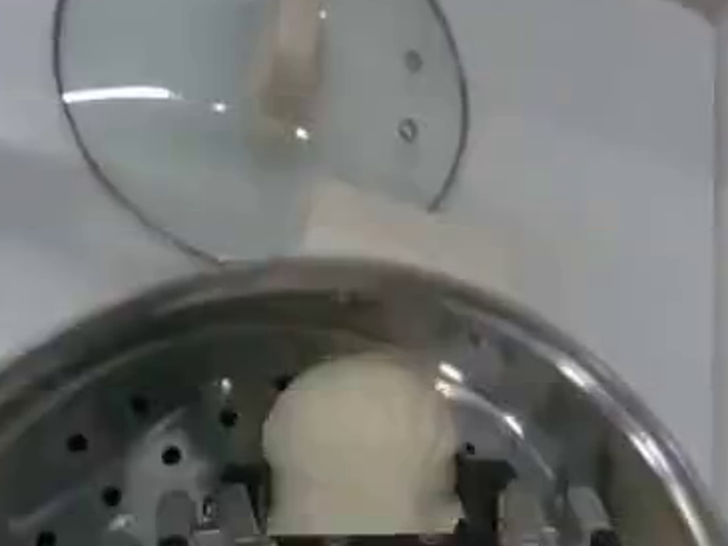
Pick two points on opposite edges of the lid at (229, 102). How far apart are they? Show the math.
Real size ≈ 27.9 cm
Opposite edges: (64, 102), (465, 102)
Size in pixels = 465 - 64 = 401 px
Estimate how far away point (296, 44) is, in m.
0.378
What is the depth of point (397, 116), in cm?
47.1
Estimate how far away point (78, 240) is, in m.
0.393
